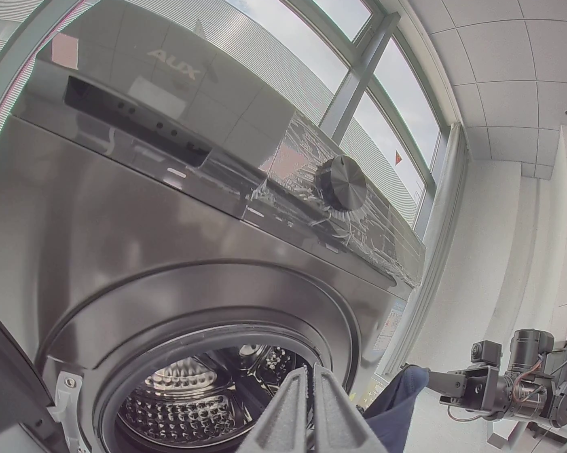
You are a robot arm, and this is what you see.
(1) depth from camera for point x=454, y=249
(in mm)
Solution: Estimated at 1906 mm.
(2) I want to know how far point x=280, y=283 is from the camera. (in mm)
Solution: It's roughly 211 mm from the lens.
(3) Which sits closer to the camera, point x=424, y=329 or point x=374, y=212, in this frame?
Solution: It's point x=374, y=212.
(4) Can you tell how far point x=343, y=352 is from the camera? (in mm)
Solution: Point x=343, y=352 sits about 285 mm away.
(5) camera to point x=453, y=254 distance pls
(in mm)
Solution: 1889 mm from the camera.
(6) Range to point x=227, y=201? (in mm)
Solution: I'd say 166 mm.
